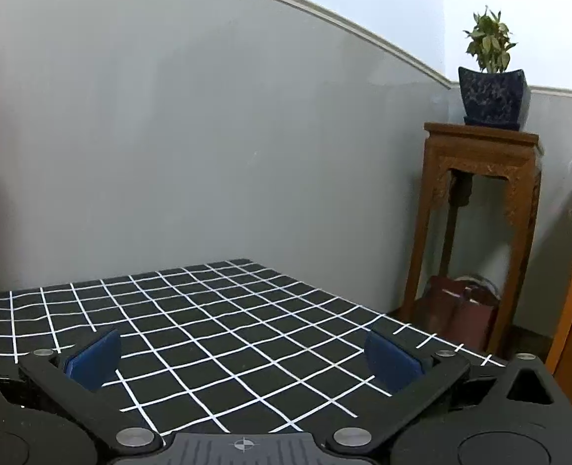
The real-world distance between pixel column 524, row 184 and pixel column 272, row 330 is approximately 71.6 cm.
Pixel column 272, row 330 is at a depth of 41.2 cm.
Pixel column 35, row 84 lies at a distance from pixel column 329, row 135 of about 60.0 cm.
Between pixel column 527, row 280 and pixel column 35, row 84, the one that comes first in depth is pixel column 35, row 84.
